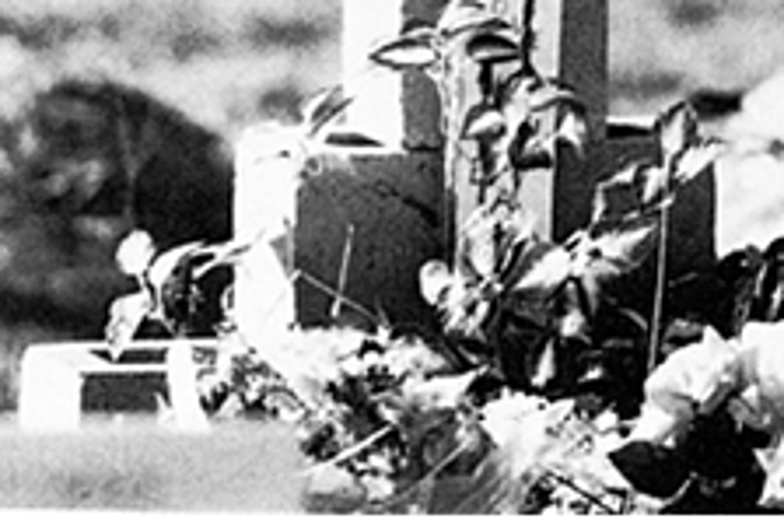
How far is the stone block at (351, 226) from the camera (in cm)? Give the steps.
Edges: (233, 226), (445, 226)
Physical size: about 23.1 cm
Size in pixels = 445 - 233 = 212 px
Focal length: about 7960 px
Depth = focal length * physical size / size in pixels = 7960 * 23.1 / 212 = 867.3 cm
